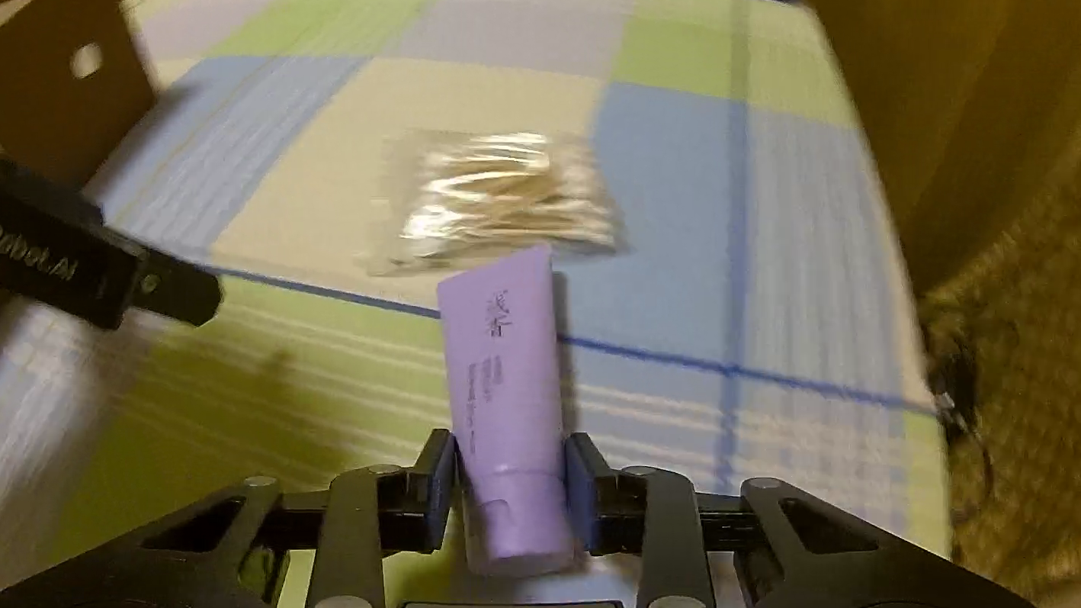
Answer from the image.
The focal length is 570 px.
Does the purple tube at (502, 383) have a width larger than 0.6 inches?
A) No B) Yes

B

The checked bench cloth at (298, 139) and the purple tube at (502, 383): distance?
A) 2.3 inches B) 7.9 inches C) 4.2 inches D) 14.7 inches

B

